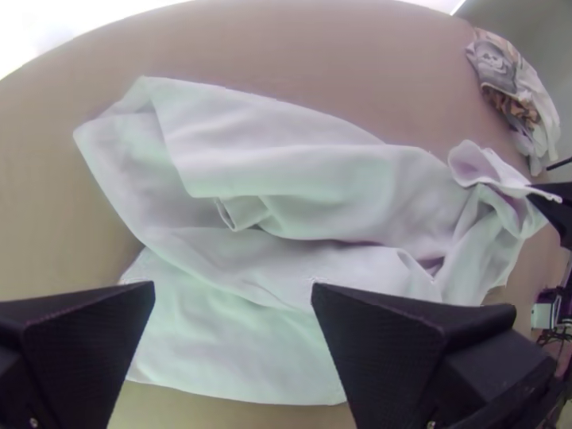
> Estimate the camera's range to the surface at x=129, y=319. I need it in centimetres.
7.6 centimetres.
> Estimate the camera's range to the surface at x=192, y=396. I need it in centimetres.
19.7 centimetres.
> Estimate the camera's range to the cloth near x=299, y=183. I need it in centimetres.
19.6 centimetres.
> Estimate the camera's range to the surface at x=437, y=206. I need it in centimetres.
26.5 centimetres.
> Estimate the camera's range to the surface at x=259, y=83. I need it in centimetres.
26.7 centimetres.
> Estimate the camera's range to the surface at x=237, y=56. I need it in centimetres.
26.8 centimetres.
